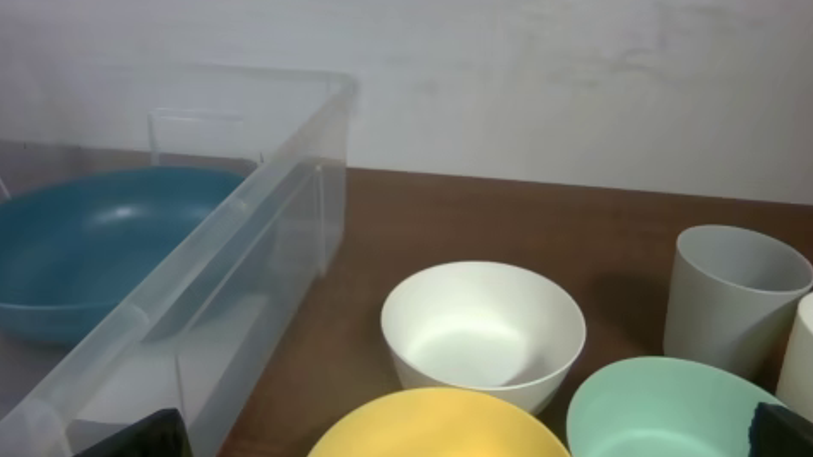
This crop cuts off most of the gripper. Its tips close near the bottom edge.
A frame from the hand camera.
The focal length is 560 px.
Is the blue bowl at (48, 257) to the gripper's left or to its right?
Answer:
Left.
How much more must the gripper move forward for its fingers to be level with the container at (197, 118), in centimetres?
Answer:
38.8 centimetres.
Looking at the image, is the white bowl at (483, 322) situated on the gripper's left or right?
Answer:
Right.
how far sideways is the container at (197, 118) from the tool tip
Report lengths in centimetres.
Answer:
22.0 centimetres to the left.
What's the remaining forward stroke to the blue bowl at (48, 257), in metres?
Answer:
0.285 metres.
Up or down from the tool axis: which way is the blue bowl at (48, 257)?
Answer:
Down.
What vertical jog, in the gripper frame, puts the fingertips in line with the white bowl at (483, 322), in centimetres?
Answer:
14.1 centimetres down.
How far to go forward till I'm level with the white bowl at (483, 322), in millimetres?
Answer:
250 millimetres.
